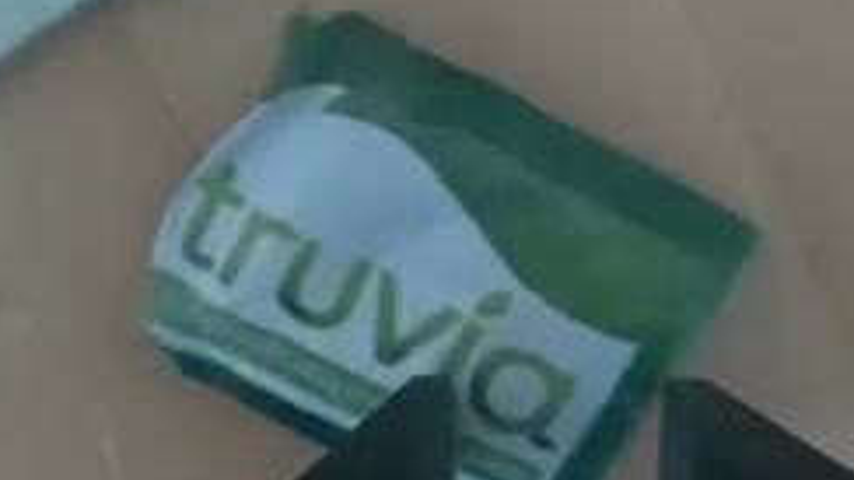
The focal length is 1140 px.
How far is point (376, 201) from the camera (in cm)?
10.2
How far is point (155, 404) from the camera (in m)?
0.111
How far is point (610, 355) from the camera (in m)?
0.104
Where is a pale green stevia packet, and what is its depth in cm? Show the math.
Position in the image: (411, 232)
Opposite edges: (205, 158), (656, 391)
Apparent size = √((656 - 205)² + (391 - 158)²) = 508 px
Physical size ≈ 4.6 cm
Distance = focal length · physical size / apparent size = 1140 · 4.6 / 508 = 10.3 cm
